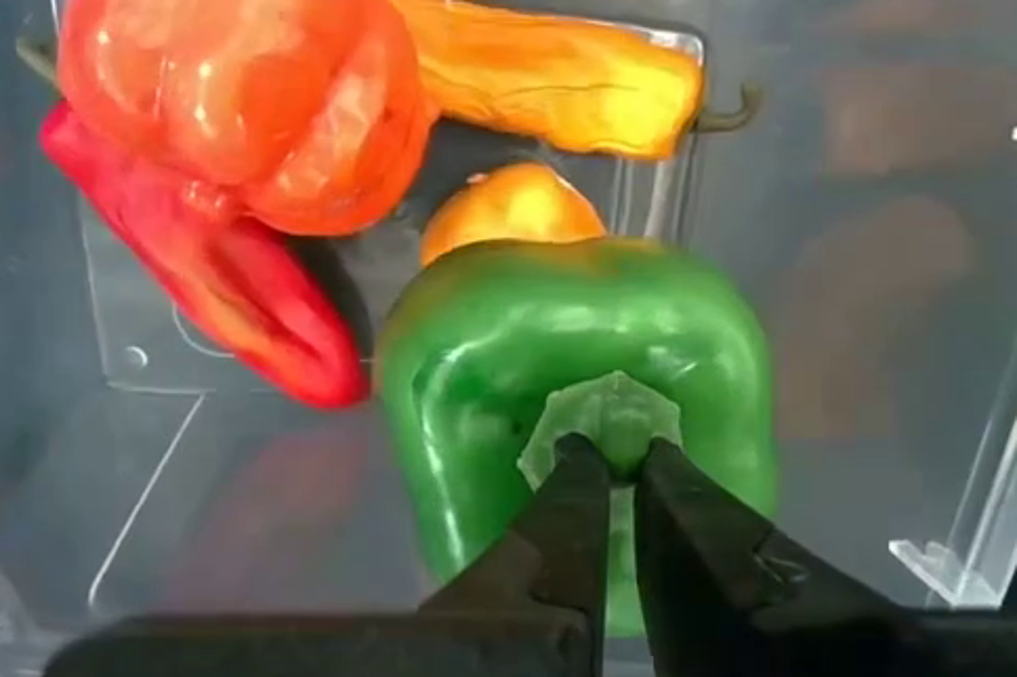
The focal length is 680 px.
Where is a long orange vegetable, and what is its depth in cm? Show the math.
Location: (553, 80)
Opposite edges: (520, 134), (541, 16)
Apparent span = sqrt((541 - 520)^2 + (134 - 16)^2) = 120 px
Actual span ≈ 3.5 cm
Depth = focal length * actual span / apparent span = 680 * 3.5 / 120 = 19.8 cm
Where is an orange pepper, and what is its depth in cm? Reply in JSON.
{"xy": [227, 80], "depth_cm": 14.0}
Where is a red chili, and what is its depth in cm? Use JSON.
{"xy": [198, 263], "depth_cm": 19.7}
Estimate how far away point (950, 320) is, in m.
0.28
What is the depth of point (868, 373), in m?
0.28
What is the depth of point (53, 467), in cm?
24.8
